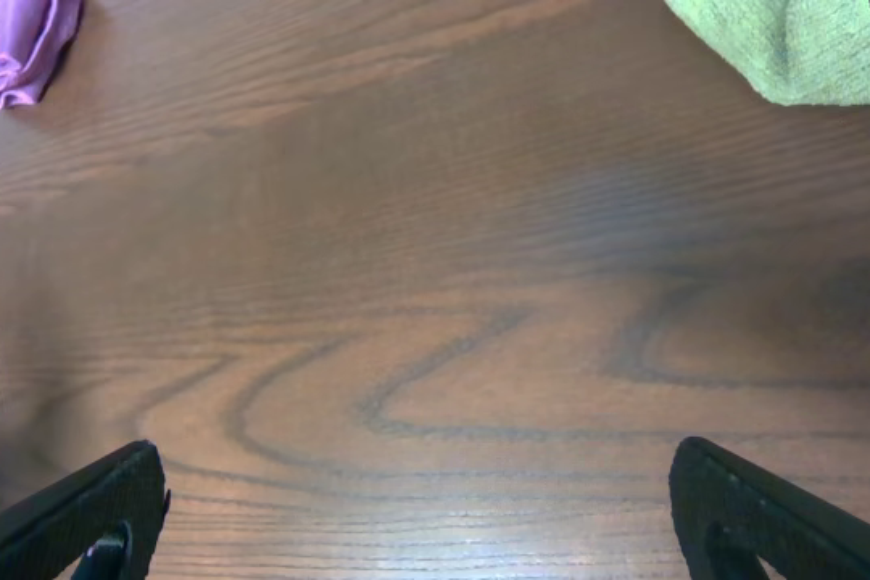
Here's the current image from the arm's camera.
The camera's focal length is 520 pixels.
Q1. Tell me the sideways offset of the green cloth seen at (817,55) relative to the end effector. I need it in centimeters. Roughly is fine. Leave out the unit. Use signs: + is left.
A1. -18

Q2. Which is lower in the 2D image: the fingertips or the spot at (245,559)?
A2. the spot at (245,559)

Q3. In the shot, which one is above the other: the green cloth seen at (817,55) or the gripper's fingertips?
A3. the green cloth seen at (817,55)

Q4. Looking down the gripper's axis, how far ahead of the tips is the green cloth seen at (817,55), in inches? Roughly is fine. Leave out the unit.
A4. 7

